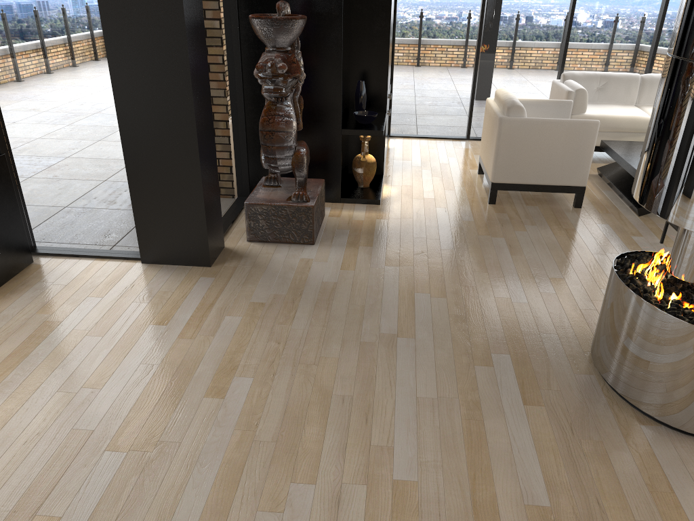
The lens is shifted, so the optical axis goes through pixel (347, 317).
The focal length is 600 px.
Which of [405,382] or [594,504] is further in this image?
[405,382]

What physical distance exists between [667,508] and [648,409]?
553 mm

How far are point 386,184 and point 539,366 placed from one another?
3142mm

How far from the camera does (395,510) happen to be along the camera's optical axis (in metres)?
2.25

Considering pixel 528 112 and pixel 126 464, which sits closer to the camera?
pixel 126 464

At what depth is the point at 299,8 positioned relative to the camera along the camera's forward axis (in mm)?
4552

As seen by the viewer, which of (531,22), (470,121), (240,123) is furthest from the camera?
(470,121)

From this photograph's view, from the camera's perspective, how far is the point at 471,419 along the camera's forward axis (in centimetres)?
272

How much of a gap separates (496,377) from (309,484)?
1.17m

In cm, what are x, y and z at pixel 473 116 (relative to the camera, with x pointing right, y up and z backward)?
(155, 247, -733)

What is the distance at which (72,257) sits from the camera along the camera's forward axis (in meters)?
4.19

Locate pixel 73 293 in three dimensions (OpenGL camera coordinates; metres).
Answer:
(-1.70, 0.15, -3.72)

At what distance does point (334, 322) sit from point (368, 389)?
2.19 ft

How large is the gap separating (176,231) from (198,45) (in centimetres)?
116

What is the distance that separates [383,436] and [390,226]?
2.54 m

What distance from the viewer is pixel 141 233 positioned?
400 centimetres

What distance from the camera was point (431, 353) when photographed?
3.19 m

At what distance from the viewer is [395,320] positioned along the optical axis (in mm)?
3493

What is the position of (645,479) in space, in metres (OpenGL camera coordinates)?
(1.20, -0.65, -2.41)

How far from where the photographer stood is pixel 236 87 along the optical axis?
486cm

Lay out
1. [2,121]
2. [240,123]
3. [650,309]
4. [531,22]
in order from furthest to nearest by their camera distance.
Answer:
[531,22] → [240,123] → [2,121] → [650,309]

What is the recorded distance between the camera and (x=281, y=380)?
9.69 feet

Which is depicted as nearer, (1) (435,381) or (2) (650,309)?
(2) (650,309)
